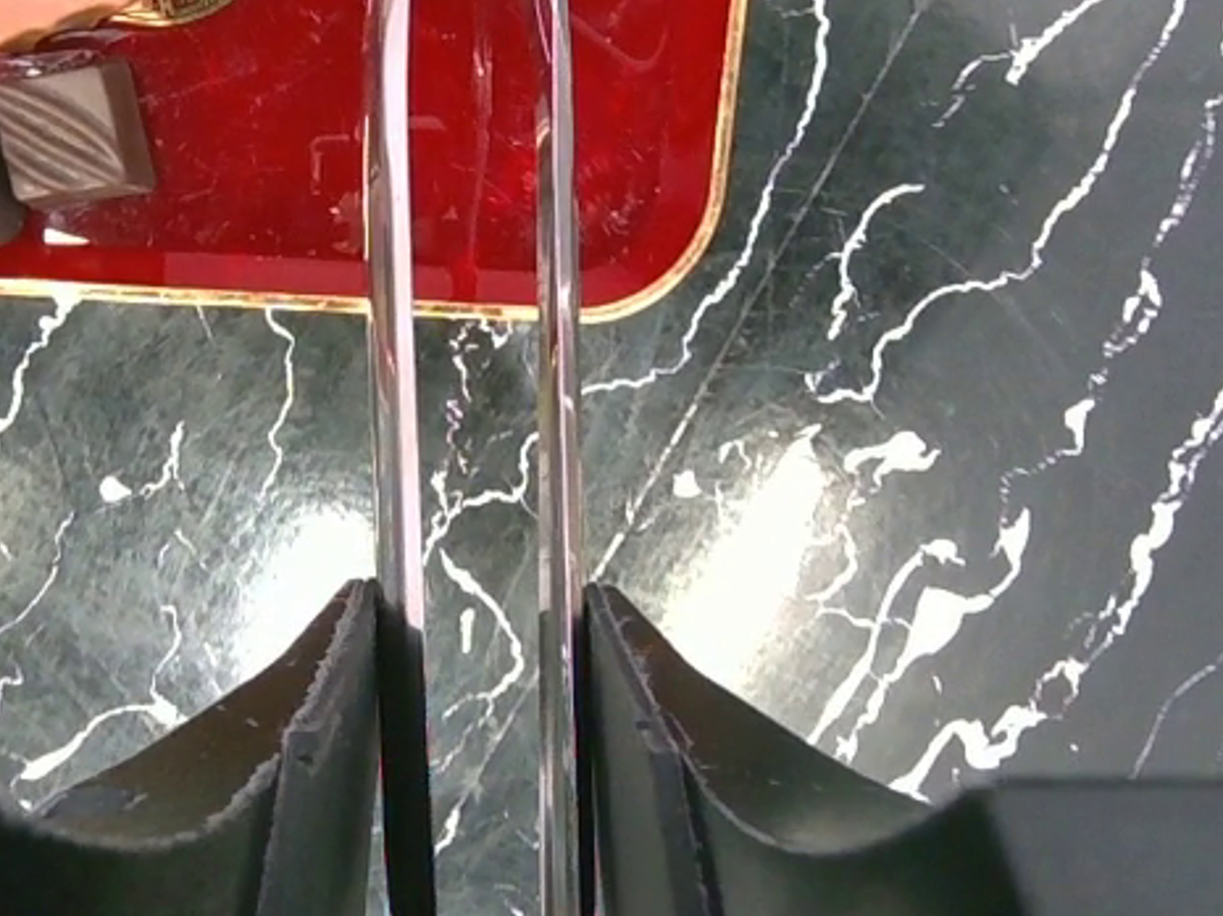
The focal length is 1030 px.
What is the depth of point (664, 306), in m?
0.240
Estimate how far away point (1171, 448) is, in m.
0.264
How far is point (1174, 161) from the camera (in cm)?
24.4
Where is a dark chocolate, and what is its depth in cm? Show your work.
Location: (72, 132)
Edge pixels: (5, 150), (141, 124)
Size in pixels = √((141 - 5)² + (150 - 124)²) = 138 px
Physical size ≈ 2.6 cm
Distance from the camera = focal length · physical size / size in pixels = 1030 · 2.6 / 138 = 19.4 cm
